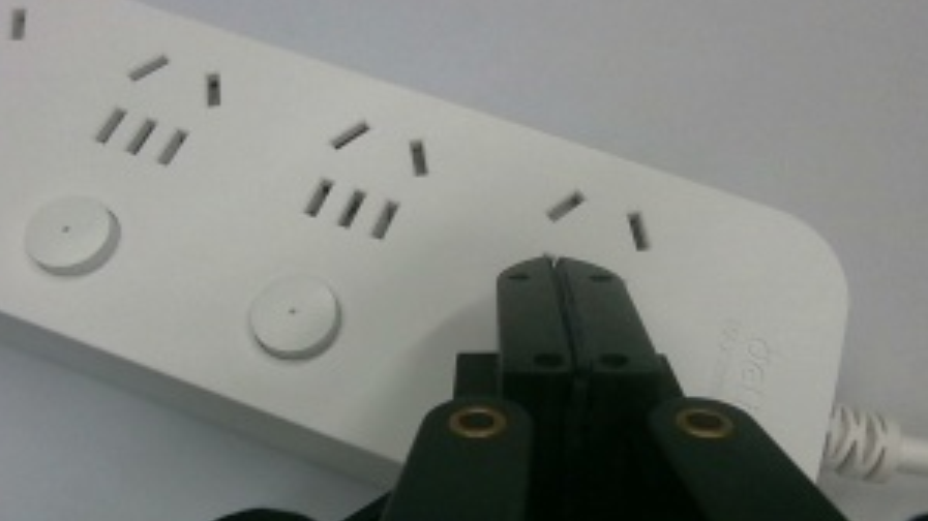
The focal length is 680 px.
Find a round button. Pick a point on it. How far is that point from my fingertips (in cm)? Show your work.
Where the fingertips would meet: at (535, 321), depth ≈ 10.8 cm
Round button: at (293, 311), depth ≈ 11.3 cm
Forward = object depth - fingertip depth = 11.3 - 10.8 = 0.5 cm
Right of the fingertips ≈ -4.1 cm
Down from the fingertips ≈ -0.2 cm
Straight-line distance = sqrt(forward^2 + right^2 + down^2) = sqrt(0.5^2 + (-4.1)^2 + (-0.2)^2) = 4.1 cm
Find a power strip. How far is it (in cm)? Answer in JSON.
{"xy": [218, 218], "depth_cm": 12.0}
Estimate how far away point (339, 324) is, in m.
0.11
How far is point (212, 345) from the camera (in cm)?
11.2
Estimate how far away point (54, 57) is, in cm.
13.0
